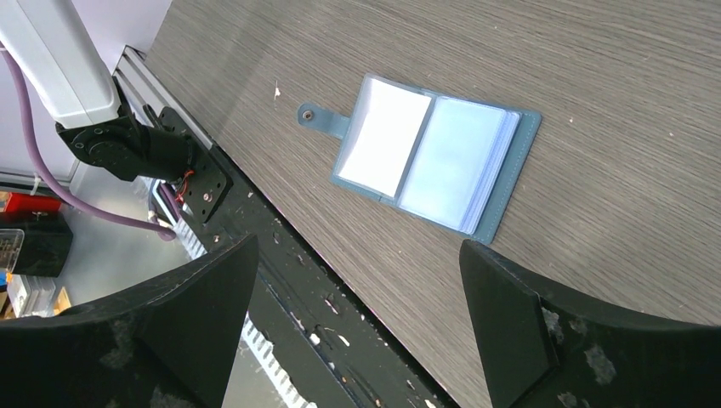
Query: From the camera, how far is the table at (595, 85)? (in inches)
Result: Approximately 9.9 inches.
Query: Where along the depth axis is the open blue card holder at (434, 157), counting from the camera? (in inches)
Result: The depth is 11.5 inches.
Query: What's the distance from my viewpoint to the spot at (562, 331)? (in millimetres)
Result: Somewhere near 73 millimetres.
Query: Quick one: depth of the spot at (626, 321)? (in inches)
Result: Estimated at 2.6 inches.
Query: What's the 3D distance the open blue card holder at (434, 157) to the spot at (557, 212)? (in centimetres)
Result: ~9.7 centimetres
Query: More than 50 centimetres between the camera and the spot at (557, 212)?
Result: no
